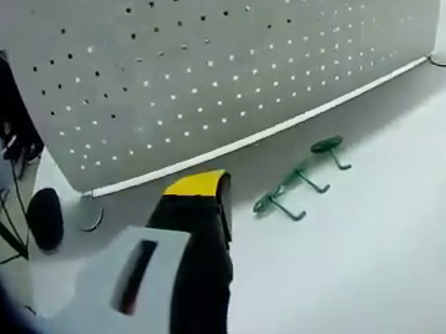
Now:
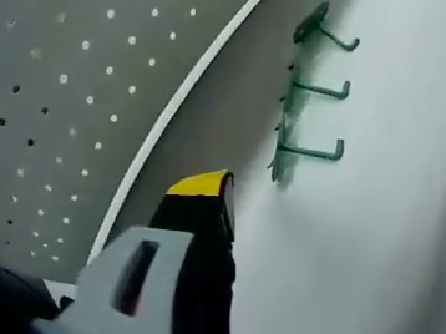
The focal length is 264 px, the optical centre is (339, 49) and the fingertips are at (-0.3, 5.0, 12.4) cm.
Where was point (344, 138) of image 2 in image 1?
[308, 212]
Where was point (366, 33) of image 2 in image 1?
[361, 164]
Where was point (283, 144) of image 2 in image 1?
[272, 198]
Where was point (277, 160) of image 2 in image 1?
[263, 203]
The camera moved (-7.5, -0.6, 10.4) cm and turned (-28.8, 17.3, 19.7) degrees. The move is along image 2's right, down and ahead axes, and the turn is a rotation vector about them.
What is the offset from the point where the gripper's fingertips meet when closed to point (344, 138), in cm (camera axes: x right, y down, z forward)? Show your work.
In image 1: (308, 212)
Lens distortion: too large to triangulate
Depth by eye ≈ 16.8 cm
Right of the camera ≈ 0.4 cm
Down from the camera ≈ 5.9 cm
From the fingertips = (right, down, depth) - fingertips = (0.4, 5.9, 16.8) - (-0.3, 5.0, 12.4) = (0.7, 0.9, 4.4) cm
Between the fingers? no
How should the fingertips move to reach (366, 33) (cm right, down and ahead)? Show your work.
In image 1: (361, 164)
Lens distortion: small
Corrected for the turn = (361, 164) rotated by (28.8, -17.3, -19.7) degrees = (295, 27)
Shift in x = 295 - 366 = -71 px
Pixels from centre = 295 - 339 = -44 px
Depth = (focal length * move right - pixels from centre * move ahead) / shift = (264 * (-7.5) - (-44) * 10.4) / (-71) = (-1980 - (-457.6)) / (-71) = -1522.4 / (-71) = 21.4 cm
Right of the camera ≈ 2.3 cm
Down from the camera ≈ -1.4 cm
From the fingertips = (right, down, depth) - fingertips = (2.3, -1.4, 21.4) - (-0.3, 5.0, 12.4) = (2.6, -6.4, 9.0) cm
Between the fingers? no
